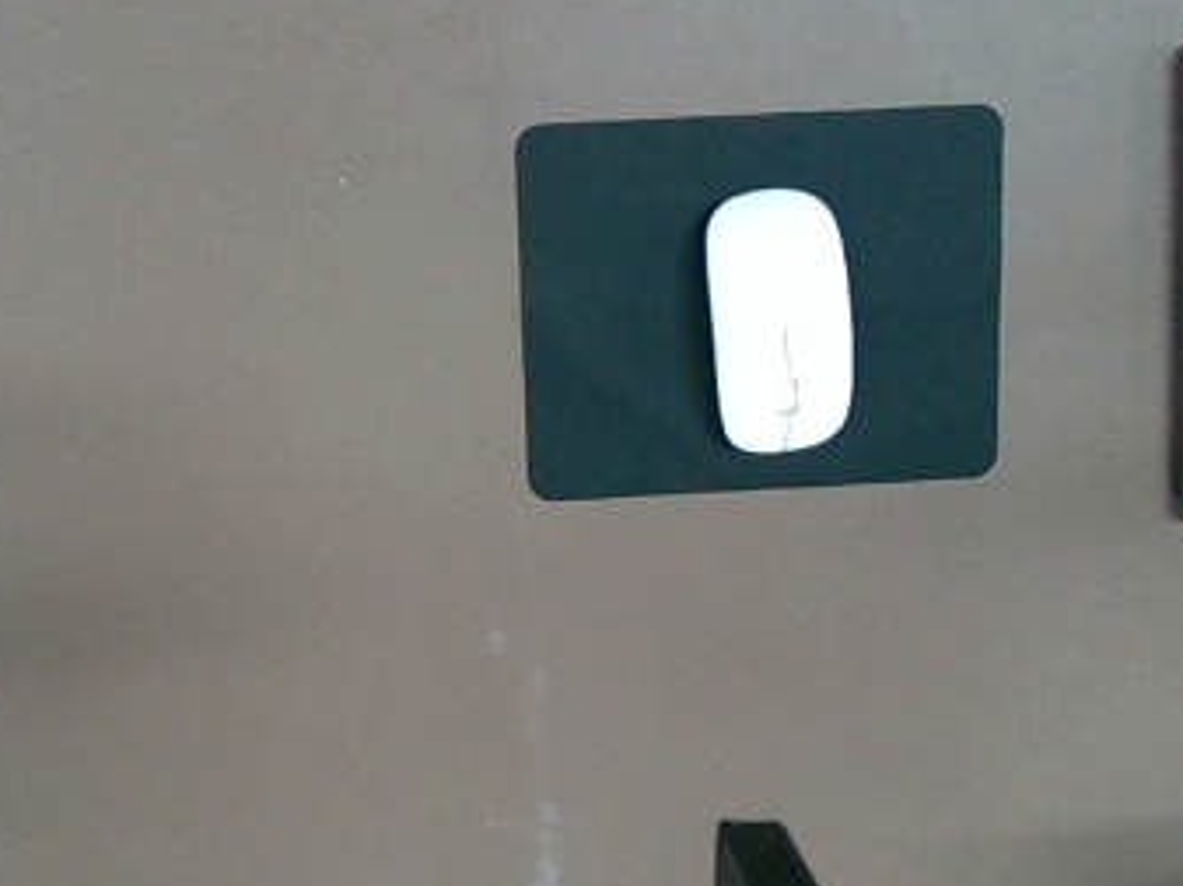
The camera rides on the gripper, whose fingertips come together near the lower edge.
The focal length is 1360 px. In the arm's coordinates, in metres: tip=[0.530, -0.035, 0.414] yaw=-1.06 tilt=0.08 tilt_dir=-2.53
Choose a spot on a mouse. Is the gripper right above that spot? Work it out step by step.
Mouse: at (782, 306)
Going straight down, the gripper lands at: (374, 316)
Offset right in the picture ≈ 0.172 m
Offset up in the picture ≈ 0.002 m
Picture right, in the arm's axes = (cos(yaw), sin(yaw)) = (cos(-1.06), sin(-1.06)) = (0.489, -0.872)
Picture up, in the arm's axes = (-sin(yaw), cos(yaw)) = (0.872, 0.489)
Move = offset right × picture right + offset up × picture up = 0.172 × (0.489, -0.872) + 0.002 × (0.872, 0.489) = (0.086, -0.149) m
Target = tip + move = (0.530, -0.035) + (0.086, -0.149) = (0.616, -0.184) m
Distance to move = √(0.086² + (-0.149)²) = 0.172 m
Lined up (within 0.02 m)? 0.172 ≥ 0.02, so no
